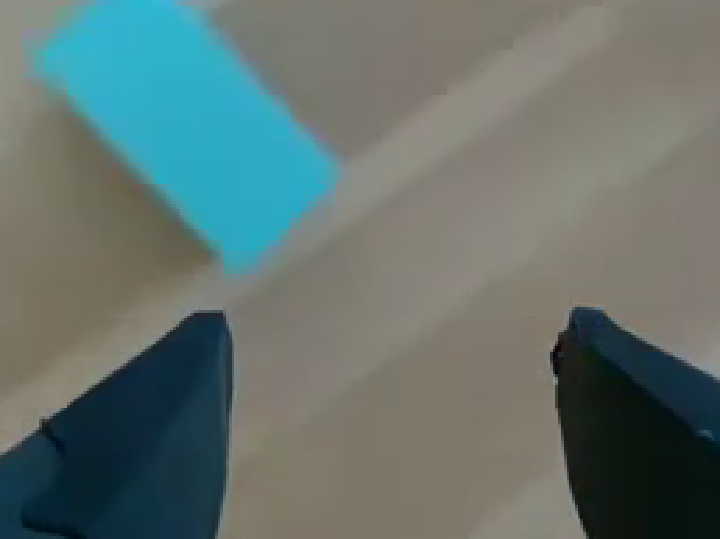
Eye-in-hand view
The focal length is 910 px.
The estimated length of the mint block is 6cm.
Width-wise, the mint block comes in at 3cm.
